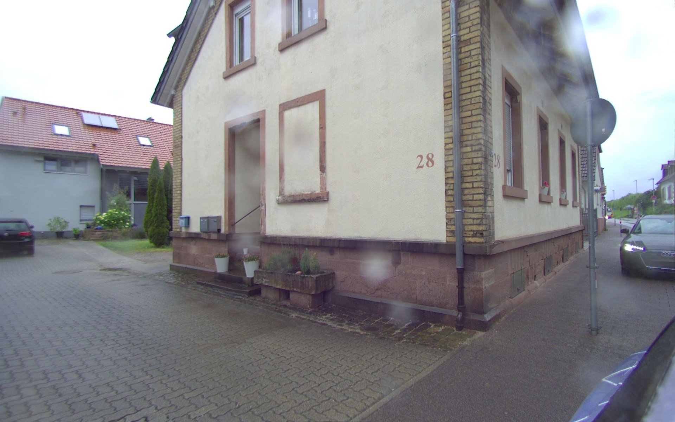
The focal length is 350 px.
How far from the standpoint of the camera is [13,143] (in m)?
22.0

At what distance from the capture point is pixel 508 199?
18.5 ft

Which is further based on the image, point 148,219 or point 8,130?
point 8,130

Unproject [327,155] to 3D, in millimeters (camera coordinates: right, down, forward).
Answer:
(-94, -923, 6574)

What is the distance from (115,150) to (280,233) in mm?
24437

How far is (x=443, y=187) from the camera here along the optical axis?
16.7ft

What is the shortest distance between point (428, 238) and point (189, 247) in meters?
7.34

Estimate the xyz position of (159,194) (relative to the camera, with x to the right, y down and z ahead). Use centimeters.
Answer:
(-856, -57, 1721)

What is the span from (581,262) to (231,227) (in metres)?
10.1

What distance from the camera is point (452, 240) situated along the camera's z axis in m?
4.93

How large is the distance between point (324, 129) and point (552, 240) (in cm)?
597

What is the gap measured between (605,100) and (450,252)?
8.65 feet

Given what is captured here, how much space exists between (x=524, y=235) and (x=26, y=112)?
32729 millimetres

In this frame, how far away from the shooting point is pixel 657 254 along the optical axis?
7757 mm

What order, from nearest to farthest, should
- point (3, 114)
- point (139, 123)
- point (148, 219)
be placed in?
point (148, 219)
point (3, 114)
point (139, 123)

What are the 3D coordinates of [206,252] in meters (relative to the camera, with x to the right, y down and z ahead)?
(-3.42, 1.19, 9.41)

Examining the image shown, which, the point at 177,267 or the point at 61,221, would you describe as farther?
the point at 61,221

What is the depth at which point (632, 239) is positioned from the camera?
26.3 ft

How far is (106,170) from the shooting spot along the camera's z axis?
24.8 metres

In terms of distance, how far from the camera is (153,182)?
17.4m

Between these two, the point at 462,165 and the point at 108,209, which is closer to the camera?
the point at 462,165

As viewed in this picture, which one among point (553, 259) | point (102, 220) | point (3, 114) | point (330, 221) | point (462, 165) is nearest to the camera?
point (462, 165)

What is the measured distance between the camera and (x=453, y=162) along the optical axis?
16.3ft
